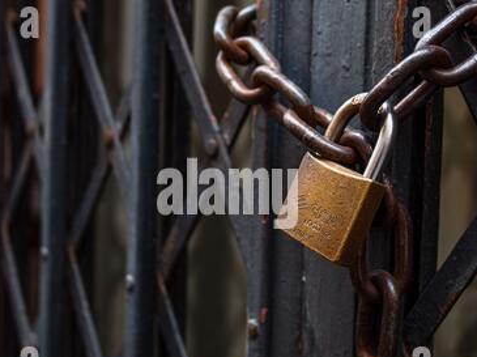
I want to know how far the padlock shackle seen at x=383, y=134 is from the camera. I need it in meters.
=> The padlock shackle seen at x=383, y=134 sits about 0.526 meters away.
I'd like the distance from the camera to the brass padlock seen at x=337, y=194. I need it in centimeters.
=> Somewhere near 51.8 centimeters.
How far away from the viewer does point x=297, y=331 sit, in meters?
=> Maybe 0.666 meters.
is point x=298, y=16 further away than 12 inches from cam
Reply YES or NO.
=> YES
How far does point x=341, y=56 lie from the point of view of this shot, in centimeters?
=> Point x=341, y=56 sits about 63.0 centimeters away.
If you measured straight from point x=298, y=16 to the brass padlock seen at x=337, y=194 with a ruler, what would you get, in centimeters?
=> About 17.6 centimeters apart.
